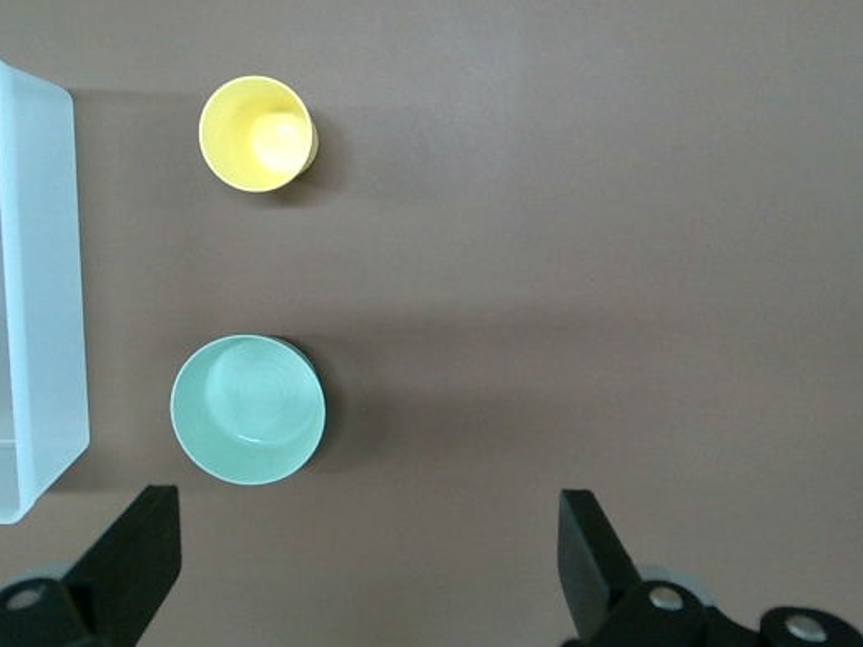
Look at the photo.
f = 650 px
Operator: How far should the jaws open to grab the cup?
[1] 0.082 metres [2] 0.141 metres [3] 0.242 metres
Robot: [1] 0.082 metres
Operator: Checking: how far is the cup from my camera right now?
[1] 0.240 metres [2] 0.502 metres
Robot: [2] 0.502 metres
